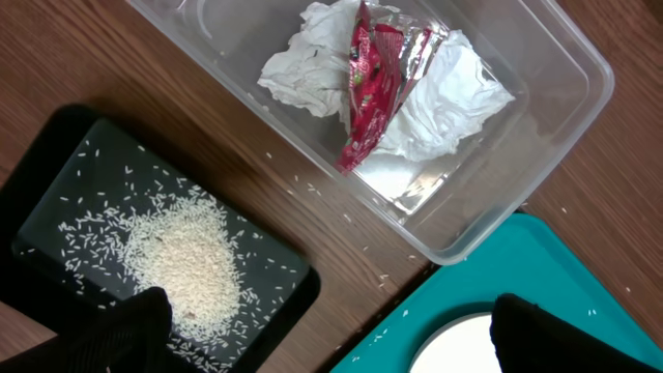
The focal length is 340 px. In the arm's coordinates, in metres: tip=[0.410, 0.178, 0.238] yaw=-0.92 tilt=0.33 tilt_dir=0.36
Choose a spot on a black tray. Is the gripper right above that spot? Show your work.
Black tray: at (62, 167)
Going straight down, the gripper lands at: (307, 186)
Gap right in the image ≈ -0.228 m
Gap up in the image ≈ 0.019 m
Image right, in the arm's axes = (cos(yaw), sin(yaw)) = (cos(-0.92), sin(-0.92)) = (0.606, -0.796)
Image up, in the arm's axes = (-sin(yaw), cos(yaw)) = (0.796, 0.606)
Move = gap right × image right + gap up × image up = -0.228 × (0.606, -0.796) + 0.019 × (0.796, 0.606) = (-0.123, 0.193) m
Goal = tip + move = (0.410, 0.178) + (-0.123, 0.193) = (0.287, 0.371) m
Length of the move = √((-0.123)² + 0.193²) = 0.229 m
Lined up (within 0.02 m)? 0.229 ≥ 0.02, so no
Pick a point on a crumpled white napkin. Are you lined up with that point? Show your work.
Crumpled white napkin: at (445, 104)
Going straight down, the gripper lands at: (307, 186)
Gap right in the image ≈ 0.126 m
Gap up in the image ≈ 0.080 m
Image right, in the arm's axes = (cos(yaw), sin(yaw)) = (cos(-0.92), sin(-0.92)) = (0.606, -0.796)
Image up, in the arm's axes = (-sin(yaw), cos(yaw)) = (0.796, 0.606)
Move = gap right × image right + gap up × image up = 0.126 × (0.606, -0.796) + 0.080 × (0.796, 0.606) = (0.140, -0.052) m
Goal = tip + move = (0.410, 0.178) + (0.140, -0.052) = (0.550, 0.126) m
Length of the move = √(0.140² + (-0.052)²) = 0.149 m
Lined up (within 0.02 m)? 0.149 ≥ 0.02, so no
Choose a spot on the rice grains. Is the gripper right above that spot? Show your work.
Rice grains: at (188, 260)
Going straight down, the gripper lands at: (307, 186)
Gap right in the image ≈ -0.119 m
Gap up in the image ≈ -0.074 m
Image right, in the arm's axes = (cos(yaw), sin(yaw)) = (cos(-0.92), sin(-0.92)) = (0.606, -0.796)
Image up, in the arm's axes = (-sin(yaw), cos(yaw)) = (0.796, 0.606)
Move = gap right × image right + gap up × image up = -0.119 × (0.606, -0.796) + (-0.074) × (0.796, 0.606) = (-0.131, 0.050) m
Goal = tip + move = (0.410, 0.178) + (-0.131, 0.050) = (0.279, 0.228) m
Length of the move = √((-0.131)² + 0.050²) = 0.140 m
Lined up (within 0.02 m)? 0.140 ≥ 0.02, so no
